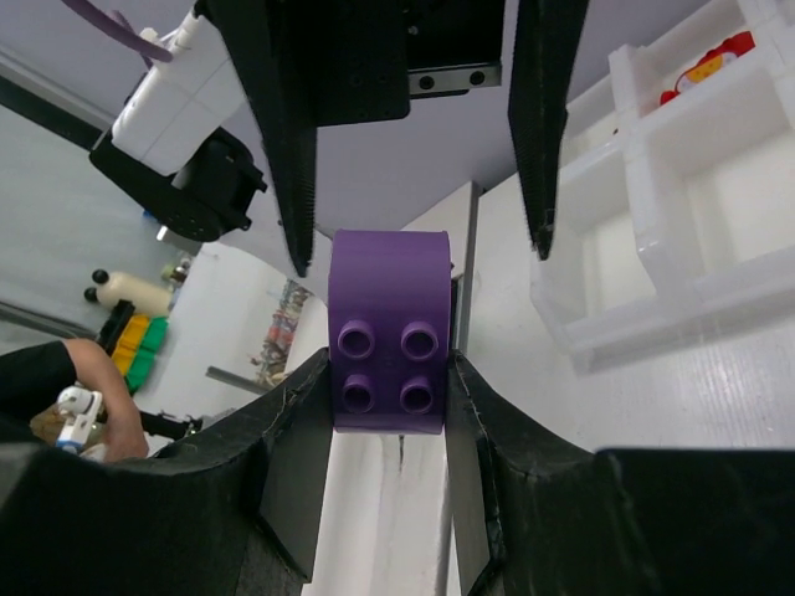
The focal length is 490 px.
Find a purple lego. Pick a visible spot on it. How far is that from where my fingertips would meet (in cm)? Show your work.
Where the fingertips would meet: at (389, 356), depth ≈ 14.9 cm
Purple lego: at (390, 276), depth ≈ 12.7 cm
Ahead = object depth − fingertip depth = 12.7 − 14.9 = -2.2 cm
Right of the fingertips ≈ 0.1 cm
Down from the fingertips ≈ -2.3 cm
Straight-line distance = √(ahead² + right² + down²) = √((-2.2)² + 0.1² + (-2.3)²) = 3.2 cm
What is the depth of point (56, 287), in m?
2.31
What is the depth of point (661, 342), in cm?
42.9
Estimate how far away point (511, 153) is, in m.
0.77
